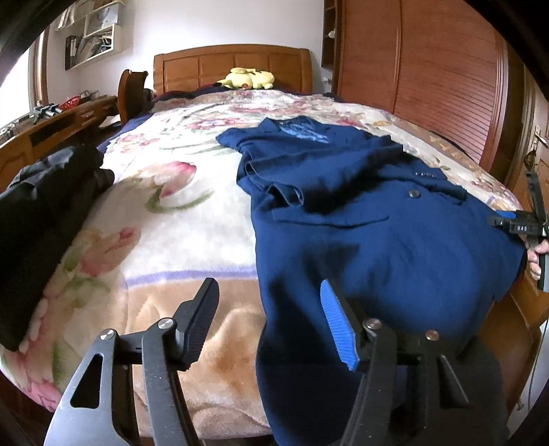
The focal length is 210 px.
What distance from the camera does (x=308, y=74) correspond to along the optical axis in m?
1.58

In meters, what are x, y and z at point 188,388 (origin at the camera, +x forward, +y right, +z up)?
(0.094, -0.048, -0.093)

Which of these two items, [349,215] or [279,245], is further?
[349,215]

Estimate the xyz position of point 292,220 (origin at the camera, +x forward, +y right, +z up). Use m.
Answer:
(0.194, 0.022, 0.010)

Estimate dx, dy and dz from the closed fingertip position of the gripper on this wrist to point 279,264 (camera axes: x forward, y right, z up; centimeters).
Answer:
(1.1, 0.7, 1.2)

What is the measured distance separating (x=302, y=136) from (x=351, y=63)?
4.484 feet

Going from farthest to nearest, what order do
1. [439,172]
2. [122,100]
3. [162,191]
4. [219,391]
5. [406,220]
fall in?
[122,100] > [439,172] > [162,191] > [406,220] > [219,391]

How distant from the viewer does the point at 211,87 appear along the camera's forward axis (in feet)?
4.21

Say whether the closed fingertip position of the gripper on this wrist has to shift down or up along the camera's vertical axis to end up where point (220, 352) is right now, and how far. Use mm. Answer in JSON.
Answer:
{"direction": "down", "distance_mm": 38}

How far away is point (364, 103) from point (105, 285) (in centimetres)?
164.8

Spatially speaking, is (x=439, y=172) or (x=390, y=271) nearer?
(x=390, y=271)

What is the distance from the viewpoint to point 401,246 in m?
0.17

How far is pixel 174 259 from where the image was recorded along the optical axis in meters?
0.18

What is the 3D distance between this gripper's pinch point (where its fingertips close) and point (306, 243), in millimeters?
52

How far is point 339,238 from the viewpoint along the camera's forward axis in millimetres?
181

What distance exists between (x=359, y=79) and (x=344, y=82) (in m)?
0.20

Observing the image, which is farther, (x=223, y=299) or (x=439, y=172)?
(x=439, y=172)

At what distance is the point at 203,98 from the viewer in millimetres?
1214

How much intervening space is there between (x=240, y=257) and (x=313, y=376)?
0.12 m

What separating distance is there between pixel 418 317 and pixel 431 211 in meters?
0.17

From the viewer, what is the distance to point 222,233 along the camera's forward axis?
0.22 meters

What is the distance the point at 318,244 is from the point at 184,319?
0.393 feet

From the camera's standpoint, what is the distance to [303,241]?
0.545ft

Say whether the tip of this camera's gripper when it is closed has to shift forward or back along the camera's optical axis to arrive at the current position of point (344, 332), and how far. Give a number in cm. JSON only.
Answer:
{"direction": "back", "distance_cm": 5.8}

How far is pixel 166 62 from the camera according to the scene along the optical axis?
1.21m

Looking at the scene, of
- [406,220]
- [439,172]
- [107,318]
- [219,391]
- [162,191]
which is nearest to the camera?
[219,391]

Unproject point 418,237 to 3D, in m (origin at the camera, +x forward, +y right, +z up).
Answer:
(0.179, 0.154, -0.007)
